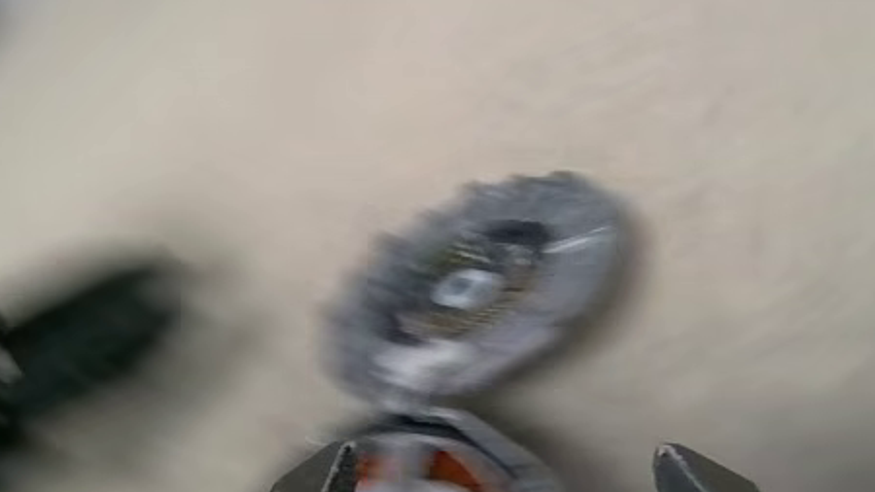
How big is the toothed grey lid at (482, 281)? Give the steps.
Actual span ≈ 8.4 cm
Opposite edges: (339, 377), (611, 196)
Span in the image = √((611 - 339)² + (377 - 196)²) = 327 px
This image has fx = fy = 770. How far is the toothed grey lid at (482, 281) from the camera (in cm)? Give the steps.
Distance from the camera = focal length × actual span / span in the image = 770 × 8.4 / 327 = 19.8 cm
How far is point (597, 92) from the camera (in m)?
0.227
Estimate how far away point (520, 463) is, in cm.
15.8
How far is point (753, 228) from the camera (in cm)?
17.5
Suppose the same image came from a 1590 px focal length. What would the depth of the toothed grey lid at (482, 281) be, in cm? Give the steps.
Distance from the camera = focal length × actual span / span in the image = 1590 × 8.4 / 327 = 40.8 cm
